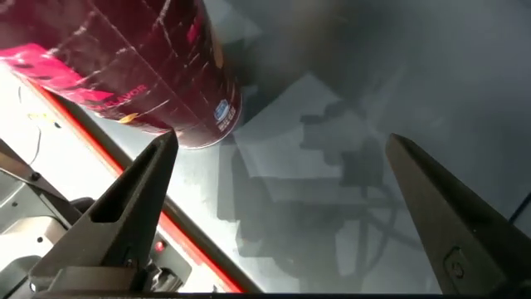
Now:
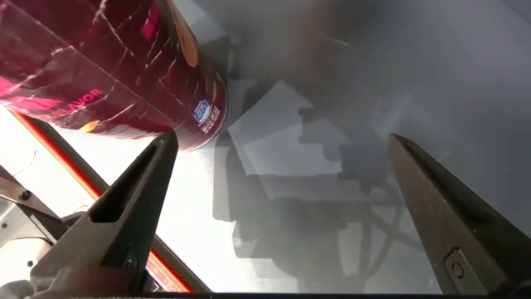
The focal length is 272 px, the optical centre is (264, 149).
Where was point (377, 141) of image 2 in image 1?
[374, 147]
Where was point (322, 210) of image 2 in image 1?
[322, 211]
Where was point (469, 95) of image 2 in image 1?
[461, 105]
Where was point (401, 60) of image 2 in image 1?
[398, 71]
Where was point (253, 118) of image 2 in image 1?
[258, 122]
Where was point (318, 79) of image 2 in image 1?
[319, 87]
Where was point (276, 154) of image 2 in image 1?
[279, 157]
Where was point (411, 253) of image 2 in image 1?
[406, 254]
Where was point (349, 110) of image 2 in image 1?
[349, 116]
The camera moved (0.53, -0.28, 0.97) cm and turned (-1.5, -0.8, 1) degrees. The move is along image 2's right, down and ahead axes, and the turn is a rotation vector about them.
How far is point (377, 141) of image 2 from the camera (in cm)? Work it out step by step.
In image 1: (374, 147)
Lens distortion: small
Corrected for the turn = (374, 147) rotated by (1.5, 0.8, -1) degrees = (378, 138)
Parallax in y = 138 - 141 = -3 px, too small to triangulate
Estimated depth ≈ 19.4 cm
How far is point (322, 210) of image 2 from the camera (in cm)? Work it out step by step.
In image 1: (322, 211)
Lens distortion: small
Corrected for the turn = (322, 211) rotated by (1.5, 0.8, -1) degrees = (327, 203)
Parallax in y = 203 - 210 = -7 px, too small to triangulate
Estimated depth ≈ 18.3 cm
